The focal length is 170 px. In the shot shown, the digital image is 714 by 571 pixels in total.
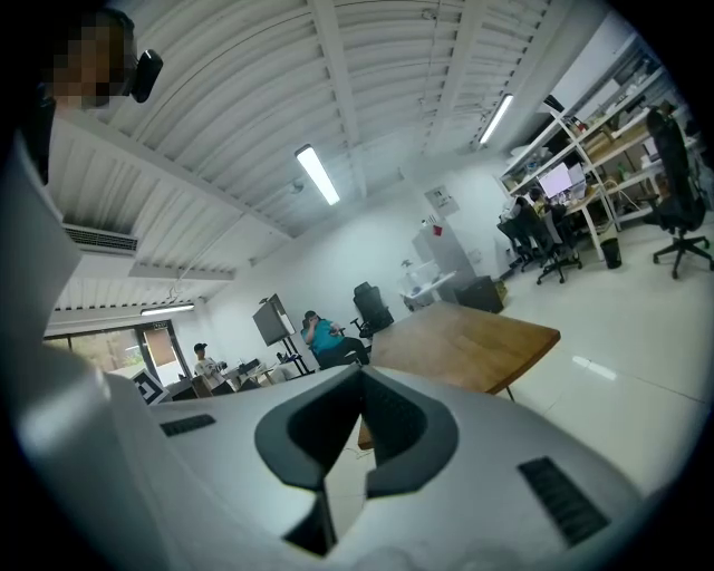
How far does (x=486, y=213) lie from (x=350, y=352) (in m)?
3.203

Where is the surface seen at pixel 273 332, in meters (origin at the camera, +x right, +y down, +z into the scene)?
(-1.413, 0.830, 2.518)

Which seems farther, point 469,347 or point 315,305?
point 315,305

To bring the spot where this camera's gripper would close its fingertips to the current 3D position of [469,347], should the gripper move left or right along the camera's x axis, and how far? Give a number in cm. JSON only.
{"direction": "right", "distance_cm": 34.5}

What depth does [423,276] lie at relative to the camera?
6.077ft

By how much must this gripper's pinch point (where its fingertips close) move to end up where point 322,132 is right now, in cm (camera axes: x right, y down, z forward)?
(-38.5, -165.0, 129.9)

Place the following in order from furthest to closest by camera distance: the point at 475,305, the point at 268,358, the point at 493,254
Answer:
the point at 268,358 > the point at 493,254 > the point at 475,305

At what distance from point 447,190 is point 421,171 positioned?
0.585 metres

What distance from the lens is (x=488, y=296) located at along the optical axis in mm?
1657

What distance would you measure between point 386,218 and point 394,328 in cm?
219.0

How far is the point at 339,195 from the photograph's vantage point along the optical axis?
265.9cm

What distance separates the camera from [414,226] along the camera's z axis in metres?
2.674

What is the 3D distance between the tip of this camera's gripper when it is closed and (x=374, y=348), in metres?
0.861

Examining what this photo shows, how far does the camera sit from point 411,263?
2182mm

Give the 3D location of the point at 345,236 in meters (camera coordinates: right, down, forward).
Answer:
(-0.253, -0.786, 2.829)

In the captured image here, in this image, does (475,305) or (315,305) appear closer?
(475,305)

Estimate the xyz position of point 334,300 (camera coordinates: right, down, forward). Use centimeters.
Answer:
(-43.8, 30.8, 281.1)

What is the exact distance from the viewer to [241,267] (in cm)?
311.9

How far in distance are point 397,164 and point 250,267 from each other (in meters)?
3.434

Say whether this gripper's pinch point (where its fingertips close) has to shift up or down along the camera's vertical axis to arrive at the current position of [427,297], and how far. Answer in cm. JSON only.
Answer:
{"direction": "down", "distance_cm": 13.1}

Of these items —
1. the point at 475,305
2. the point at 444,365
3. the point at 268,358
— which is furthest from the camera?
the point at 268,358

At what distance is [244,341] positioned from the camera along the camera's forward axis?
3.048 m

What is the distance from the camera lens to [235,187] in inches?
58.48

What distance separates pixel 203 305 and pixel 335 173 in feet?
13.866

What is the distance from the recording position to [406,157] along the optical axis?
2440 mm

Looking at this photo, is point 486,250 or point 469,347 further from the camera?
point 486,250

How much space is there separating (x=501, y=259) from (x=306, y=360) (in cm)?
388.9
